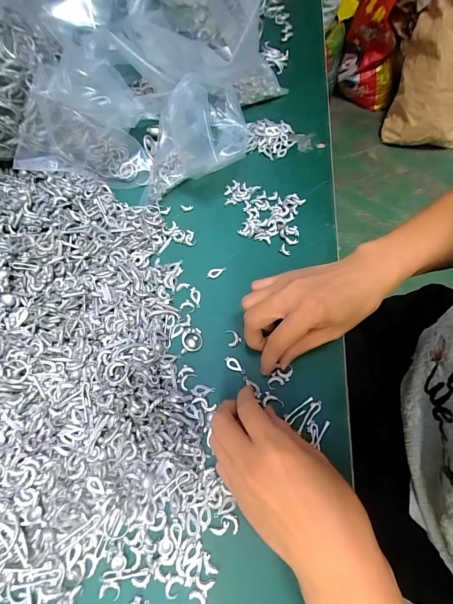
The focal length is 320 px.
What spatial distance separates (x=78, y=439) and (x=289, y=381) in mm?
179

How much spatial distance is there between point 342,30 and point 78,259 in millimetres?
1647

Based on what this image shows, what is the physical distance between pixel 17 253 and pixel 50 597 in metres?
0.273

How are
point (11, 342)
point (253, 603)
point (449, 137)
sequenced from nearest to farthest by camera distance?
point (253, 603)
point (11, 342)
point (449, 137)

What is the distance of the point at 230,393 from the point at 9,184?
1.125 ft

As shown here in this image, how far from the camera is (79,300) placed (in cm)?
29.2

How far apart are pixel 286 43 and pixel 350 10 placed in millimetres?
1267

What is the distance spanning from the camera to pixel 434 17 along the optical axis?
1121 mm

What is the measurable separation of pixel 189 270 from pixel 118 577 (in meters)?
0.248

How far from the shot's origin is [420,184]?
4.413 feet

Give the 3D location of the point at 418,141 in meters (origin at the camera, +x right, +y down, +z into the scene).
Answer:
(0.842, -0.704, 1.386)

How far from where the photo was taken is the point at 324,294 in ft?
0.775

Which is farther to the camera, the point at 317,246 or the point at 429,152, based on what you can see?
the point at 429,152

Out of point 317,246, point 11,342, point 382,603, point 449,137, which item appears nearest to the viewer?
point 382,603

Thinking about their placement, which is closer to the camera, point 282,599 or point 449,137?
point 282,599

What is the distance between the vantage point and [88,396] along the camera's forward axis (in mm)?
261

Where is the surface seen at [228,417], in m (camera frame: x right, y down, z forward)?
(0.002, 0.083, 0.227)

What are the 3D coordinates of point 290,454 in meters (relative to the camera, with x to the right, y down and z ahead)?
(0.038, 0.090, 0.187)

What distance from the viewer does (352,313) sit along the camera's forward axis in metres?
0.248

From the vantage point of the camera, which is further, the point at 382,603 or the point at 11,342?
the point at 11,342

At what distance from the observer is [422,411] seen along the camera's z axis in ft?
0.925

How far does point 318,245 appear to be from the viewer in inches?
13.08

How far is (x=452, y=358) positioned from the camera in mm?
234
